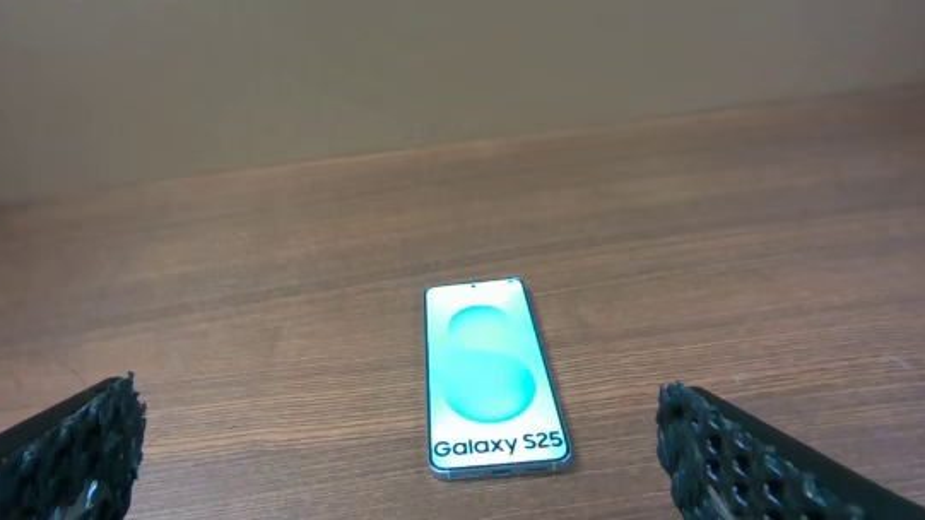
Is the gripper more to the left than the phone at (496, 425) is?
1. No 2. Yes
2. Yes
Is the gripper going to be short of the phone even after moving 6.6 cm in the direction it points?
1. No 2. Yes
2. Yes
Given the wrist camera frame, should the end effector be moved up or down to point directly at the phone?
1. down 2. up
1. down
